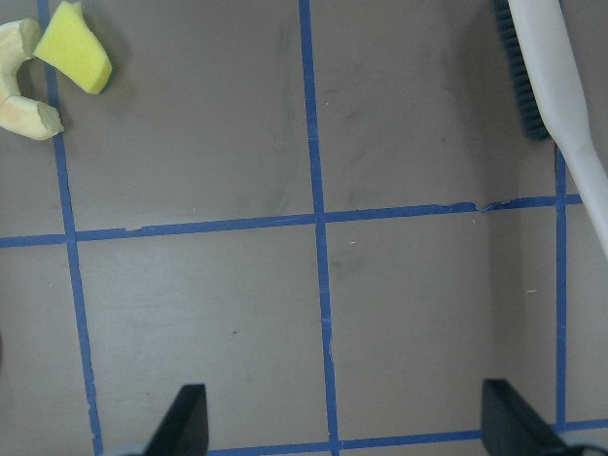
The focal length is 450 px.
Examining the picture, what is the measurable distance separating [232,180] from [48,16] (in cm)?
23.0

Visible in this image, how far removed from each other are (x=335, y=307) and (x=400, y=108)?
0.206 metres

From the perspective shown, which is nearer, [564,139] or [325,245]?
[564,139]

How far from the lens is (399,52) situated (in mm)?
422

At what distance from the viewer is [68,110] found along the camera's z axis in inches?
17.05

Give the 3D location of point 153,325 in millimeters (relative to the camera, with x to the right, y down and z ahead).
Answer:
(-152, 98, 458)

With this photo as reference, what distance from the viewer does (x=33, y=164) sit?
0.439m

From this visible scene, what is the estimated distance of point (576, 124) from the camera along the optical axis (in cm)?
37.6

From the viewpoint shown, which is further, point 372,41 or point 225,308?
point 225,308

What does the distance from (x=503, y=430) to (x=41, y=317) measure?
462mm

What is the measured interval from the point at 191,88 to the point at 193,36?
48 mm

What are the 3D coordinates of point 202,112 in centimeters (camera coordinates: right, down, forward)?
(-9.6, -11.1, 43.0)

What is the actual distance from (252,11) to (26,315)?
373mm

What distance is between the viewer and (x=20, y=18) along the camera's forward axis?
0.425 m

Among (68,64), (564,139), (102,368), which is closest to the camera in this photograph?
(564,139)

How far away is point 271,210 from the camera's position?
442mm

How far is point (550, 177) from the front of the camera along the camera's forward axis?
0.436 meters

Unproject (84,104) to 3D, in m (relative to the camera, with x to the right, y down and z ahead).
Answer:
(-0.210, -0.118, 0.432)

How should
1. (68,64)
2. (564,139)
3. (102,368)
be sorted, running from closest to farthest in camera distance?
1. (564,139)
2. (68,64)
3. (102,368)

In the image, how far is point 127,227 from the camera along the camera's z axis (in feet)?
1.460

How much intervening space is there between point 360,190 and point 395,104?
88mm

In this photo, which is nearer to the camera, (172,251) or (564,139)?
(564,139)

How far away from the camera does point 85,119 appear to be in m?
0.434
